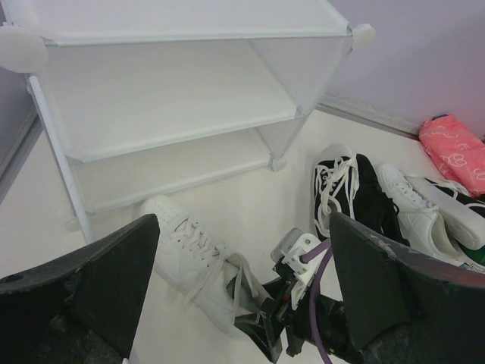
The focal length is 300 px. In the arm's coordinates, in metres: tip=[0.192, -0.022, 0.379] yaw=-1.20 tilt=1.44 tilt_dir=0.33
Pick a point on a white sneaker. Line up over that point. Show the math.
White sneaker: pixel (195, 262)
Spot straight below the gripper: (169, 317)
Offset right in the image ≈ 0.023 m
Offset up in the image ≈ 0.066 m
Image right, in the arm's axes = (cos(yaw), sin(yaw)) = (cos(-1.20), sin(-1.20)) = (0.362, -0.932)
Image up, in the arm's axes = (-sin(yaw), cos(yaw)) = (0.932, 0.362)
Move = offset right × image right + offset up × image up = 0.023 × (0.362, -0.932) + 0.066 × (0.932, 0.362) = (0.070, 0.002) m
Target = tip + move = (0.192, -0.022) + (0.070, 0.002) = (0.262, -0.020) m
Length of the move = √(0.070² + 0.002²) = 0.070 m
Lined up already (within 0.02 m)? 0.070 ≥ 0.02, so no
